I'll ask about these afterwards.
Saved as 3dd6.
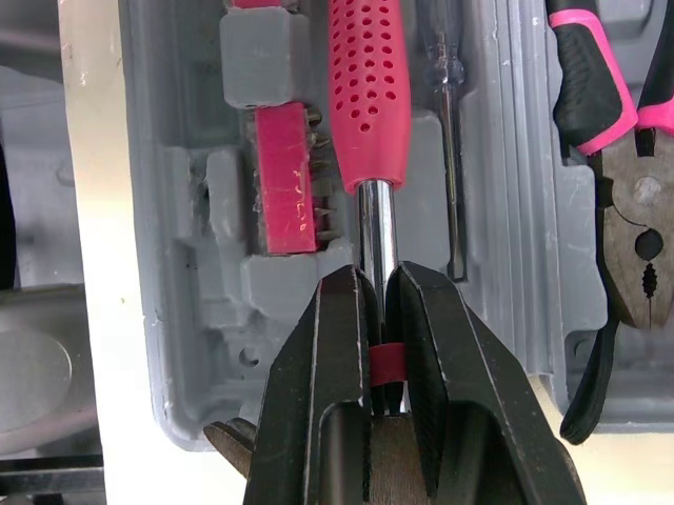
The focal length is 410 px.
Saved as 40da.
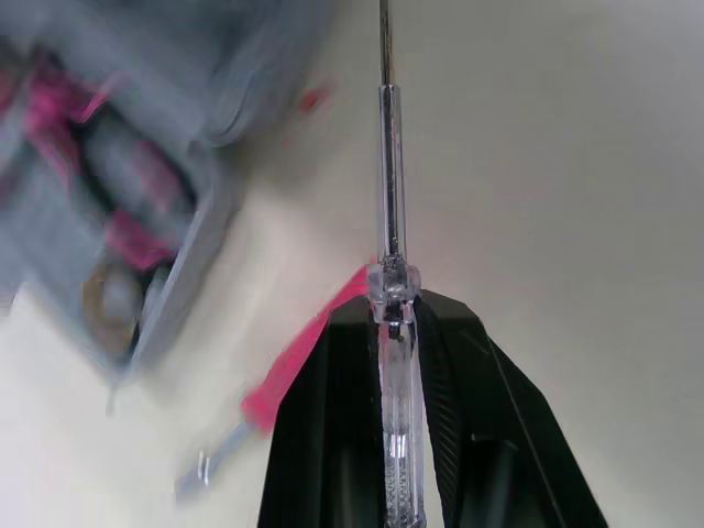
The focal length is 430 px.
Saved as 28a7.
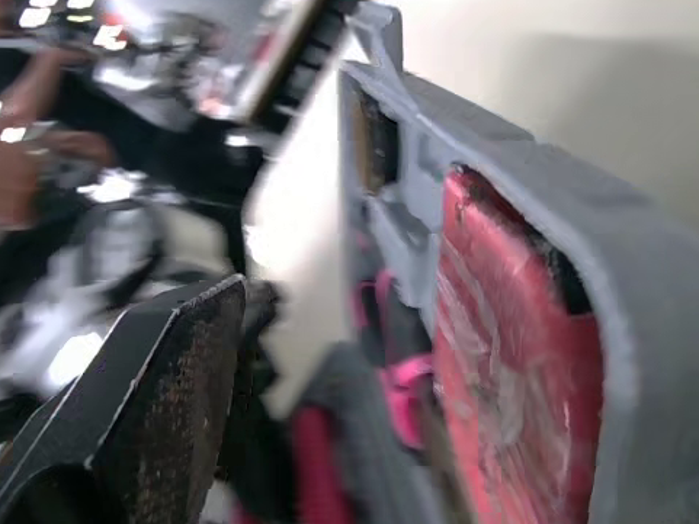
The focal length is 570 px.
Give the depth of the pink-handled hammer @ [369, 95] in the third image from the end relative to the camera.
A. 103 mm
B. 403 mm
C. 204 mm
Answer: A
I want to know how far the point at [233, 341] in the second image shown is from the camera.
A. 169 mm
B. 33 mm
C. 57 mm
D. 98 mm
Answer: A
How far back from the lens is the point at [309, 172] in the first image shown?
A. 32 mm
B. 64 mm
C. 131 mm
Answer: C
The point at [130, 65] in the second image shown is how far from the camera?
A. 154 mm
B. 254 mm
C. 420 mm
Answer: A
